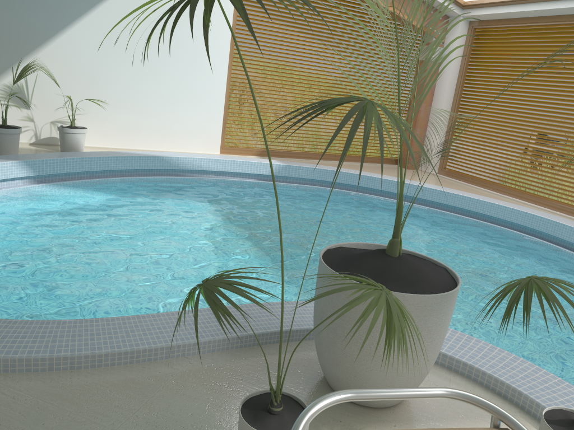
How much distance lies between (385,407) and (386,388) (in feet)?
4.16

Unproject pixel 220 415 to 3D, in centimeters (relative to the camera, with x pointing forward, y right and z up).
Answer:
(214, -29, -86)

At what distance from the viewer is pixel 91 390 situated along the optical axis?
2.19 meters

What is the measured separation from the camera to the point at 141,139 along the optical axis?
8.23 m

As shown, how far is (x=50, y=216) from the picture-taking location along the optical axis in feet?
17.1

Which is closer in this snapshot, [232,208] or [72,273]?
[72,273]

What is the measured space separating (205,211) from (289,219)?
106 centimetres

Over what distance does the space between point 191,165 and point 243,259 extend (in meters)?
3.60

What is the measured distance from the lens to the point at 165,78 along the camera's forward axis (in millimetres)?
8125

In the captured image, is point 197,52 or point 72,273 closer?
point 72,273

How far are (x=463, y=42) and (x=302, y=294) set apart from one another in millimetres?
7580

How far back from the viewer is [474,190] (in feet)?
29.1

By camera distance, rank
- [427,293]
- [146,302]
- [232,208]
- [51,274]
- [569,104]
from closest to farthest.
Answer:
[427,293], [146,302], [51,274], [232,208], [569,104]

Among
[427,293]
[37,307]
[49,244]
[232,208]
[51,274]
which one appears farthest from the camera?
[232,208]

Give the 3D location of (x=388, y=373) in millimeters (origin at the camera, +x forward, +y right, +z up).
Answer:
(2158, 442, -687)

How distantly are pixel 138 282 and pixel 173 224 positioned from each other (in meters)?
1.61

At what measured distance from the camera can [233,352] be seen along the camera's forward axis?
2.64m

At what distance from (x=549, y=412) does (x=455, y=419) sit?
500 millimetres

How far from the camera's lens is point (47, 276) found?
3821 millimetres

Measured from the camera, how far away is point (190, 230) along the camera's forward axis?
17.6ft

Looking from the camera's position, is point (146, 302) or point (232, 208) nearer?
point (146, 302)

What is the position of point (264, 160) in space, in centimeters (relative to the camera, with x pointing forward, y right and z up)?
(853, -38, 94)

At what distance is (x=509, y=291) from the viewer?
1.86 metres
